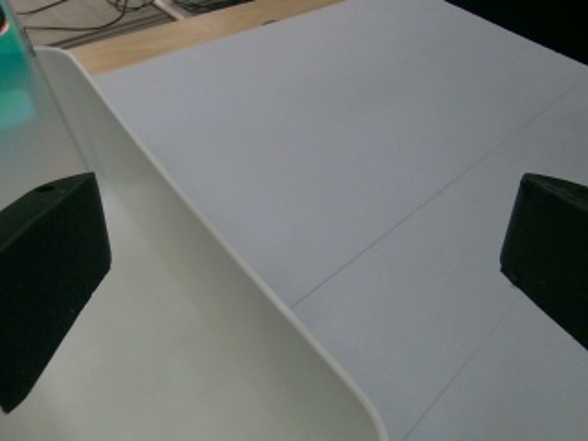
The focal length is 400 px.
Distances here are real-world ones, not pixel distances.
The vector from the spot at (65, 68) to the spot at (138, 72) has a length of 17 cm.
The range from the camera to the spot at (65, 68) is 23 cm.
The spot at (223, 89) lies at a distance from the spot at (436, 56) of about 27 cm.
